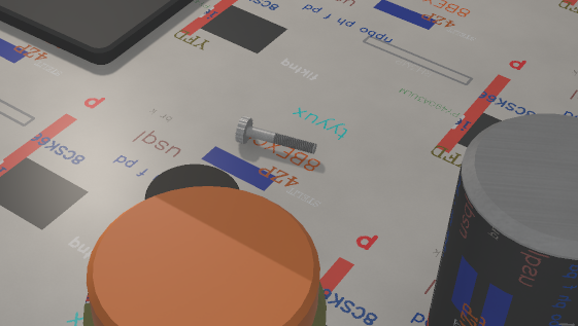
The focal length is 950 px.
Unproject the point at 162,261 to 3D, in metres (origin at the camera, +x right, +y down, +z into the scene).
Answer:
(-0.036, 0.028, 0.272)

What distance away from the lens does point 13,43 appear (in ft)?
1.85

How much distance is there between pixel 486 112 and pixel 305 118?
10.3 centimetres

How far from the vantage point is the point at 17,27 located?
572 millimetres

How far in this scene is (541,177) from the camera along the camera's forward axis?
1.102 ft

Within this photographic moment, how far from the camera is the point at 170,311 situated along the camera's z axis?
0.850 ft

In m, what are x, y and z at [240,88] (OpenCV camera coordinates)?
(-0.027, -0.042, 0.541)

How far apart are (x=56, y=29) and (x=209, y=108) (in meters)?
0.11

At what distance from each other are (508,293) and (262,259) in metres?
0.11

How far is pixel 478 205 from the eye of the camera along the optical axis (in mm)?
329

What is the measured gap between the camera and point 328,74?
554mm

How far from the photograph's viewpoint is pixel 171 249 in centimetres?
27.5

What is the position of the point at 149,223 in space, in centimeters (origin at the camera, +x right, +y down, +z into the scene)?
(-4.1, 1.8, 28.2)

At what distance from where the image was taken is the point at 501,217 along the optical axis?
1.059ft

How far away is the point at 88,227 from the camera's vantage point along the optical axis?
460 millimetres
